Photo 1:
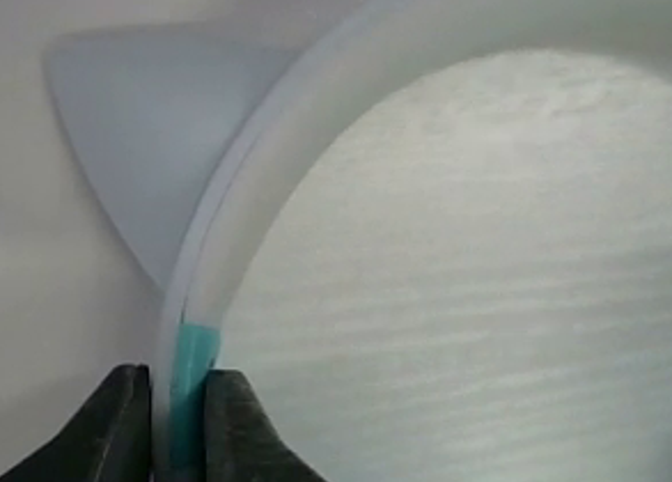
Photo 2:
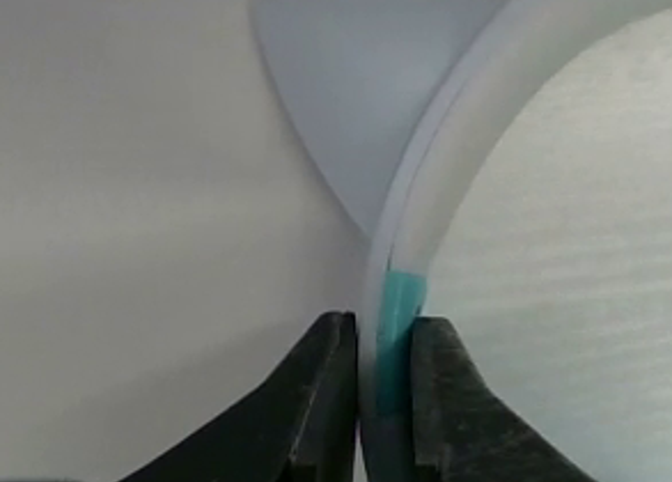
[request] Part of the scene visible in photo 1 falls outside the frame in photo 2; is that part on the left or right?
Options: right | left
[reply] right
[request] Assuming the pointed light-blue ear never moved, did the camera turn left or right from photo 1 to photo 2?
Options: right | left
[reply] left
